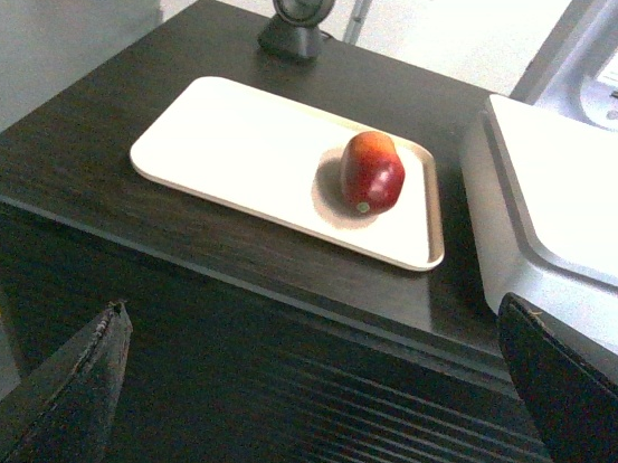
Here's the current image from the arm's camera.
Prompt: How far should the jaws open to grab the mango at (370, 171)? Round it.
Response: I'd estimate 6cm.

